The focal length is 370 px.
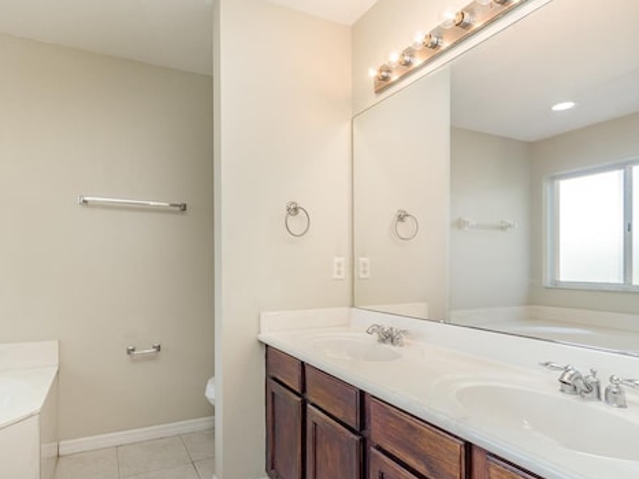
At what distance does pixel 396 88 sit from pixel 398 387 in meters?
1.47

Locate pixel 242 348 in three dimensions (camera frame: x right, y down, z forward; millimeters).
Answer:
(-392, 550, 1804)

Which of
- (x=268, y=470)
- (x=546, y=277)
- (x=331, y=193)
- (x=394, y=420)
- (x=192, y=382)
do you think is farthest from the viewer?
(x=192, y=382)

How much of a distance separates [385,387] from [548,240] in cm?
77

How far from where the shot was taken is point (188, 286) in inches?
101

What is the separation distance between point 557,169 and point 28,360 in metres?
2.78

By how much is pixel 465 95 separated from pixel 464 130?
0.47 ft

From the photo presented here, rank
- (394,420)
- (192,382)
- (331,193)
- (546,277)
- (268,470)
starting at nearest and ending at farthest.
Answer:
1. (394,420)
2. (546,277)
3. (268,470)
4. (331,193)
5. (192,382)

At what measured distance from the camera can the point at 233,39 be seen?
73.7 inches

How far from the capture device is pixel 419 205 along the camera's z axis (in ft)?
6.04

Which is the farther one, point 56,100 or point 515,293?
point 56,100

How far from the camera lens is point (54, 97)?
7.23 ft

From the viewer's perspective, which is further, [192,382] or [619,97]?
[192,382]

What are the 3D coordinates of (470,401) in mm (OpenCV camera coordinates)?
(429, 472, 1098)

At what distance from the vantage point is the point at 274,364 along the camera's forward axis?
174 centimetres

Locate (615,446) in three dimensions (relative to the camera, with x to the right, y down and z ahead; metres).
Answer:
(0.68, 0.49, 0.92)

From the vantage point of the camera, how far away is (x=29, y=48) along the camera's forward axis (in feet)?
7.05

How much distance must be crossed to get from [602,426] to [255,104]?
1808 millimetres

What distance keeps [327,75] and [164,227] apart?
4.75ft

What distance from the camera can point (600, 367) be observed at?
112 cm

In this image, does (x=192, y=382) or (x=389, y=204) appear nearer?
(x=389, y=204)

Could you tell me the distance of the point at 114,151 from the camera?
2367mm

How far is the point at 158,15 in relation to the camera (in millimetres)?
2035
